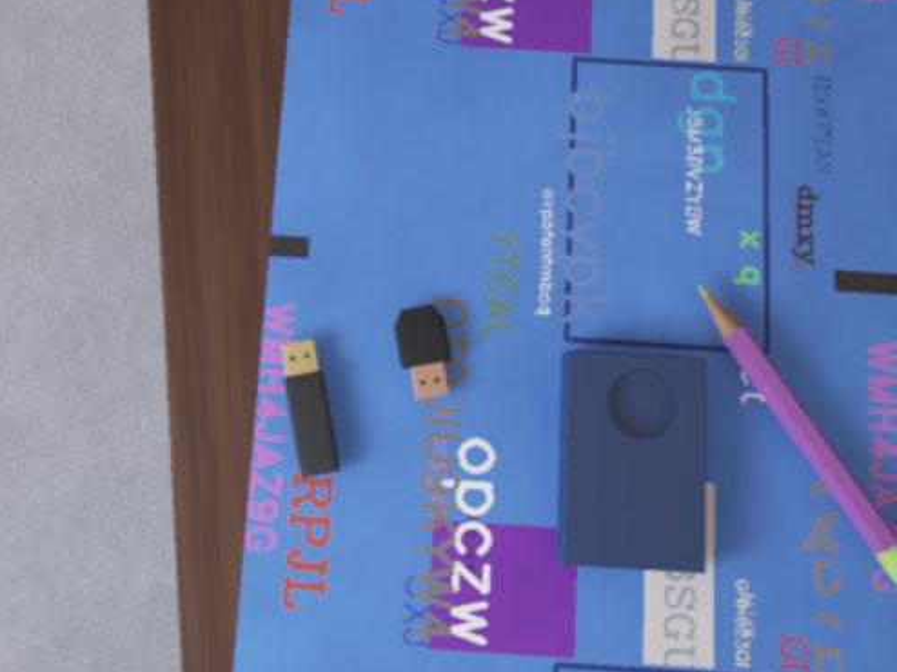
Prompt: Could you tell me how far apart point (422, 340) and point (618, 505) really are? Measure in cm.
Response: 9.0

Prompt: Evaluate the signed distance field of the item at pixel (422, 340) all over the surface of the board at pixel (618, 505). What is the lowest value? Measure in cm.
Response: 4.1

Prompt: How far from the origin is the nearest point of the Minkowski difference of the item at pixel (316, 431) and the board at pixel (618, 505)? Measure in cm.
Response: 7.9

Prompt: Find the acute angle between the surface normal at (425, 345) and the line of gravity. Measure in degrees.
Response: 0

